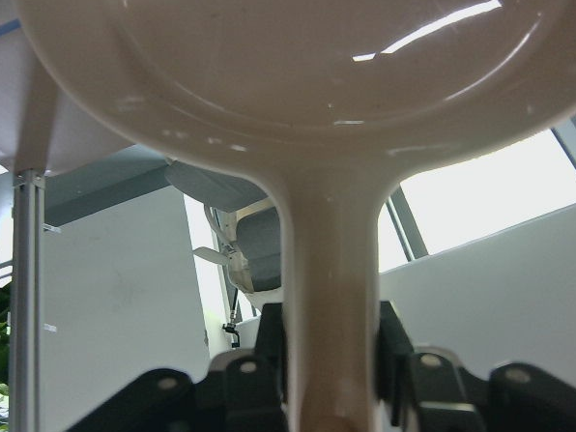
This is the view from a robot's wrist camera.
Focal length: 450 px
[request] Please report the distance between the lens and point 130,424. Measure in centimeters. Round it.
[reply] 9 cm
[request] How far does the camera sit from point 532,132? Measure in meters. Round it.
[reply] 0.13 m
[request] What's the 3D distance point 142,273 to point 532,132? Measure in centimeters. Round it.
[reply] 186 cm
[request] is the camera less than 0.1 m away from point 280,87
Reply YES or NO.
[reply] NO
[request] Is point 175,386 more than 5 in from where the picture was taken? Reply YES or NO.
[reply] NO
